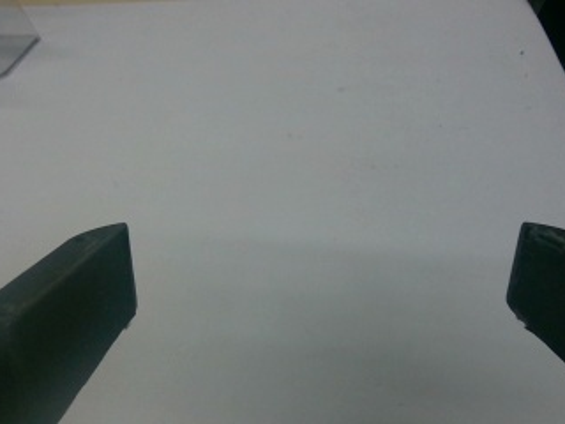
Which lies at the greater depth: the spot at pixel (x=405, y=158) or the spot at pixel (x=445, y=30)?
The spot at pixel (x=445, y=30).

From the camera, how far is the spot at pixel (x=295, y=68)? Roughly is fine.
0.27 metres.

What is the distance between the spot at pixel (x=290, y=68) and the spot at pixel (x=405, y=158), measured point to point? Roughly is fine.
0.11 metres.

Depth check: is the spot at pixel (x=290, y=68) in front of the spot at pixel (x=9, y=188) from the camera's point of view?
Nope.

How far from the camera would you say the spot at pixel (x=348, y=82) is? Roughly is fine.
0.26 metres.

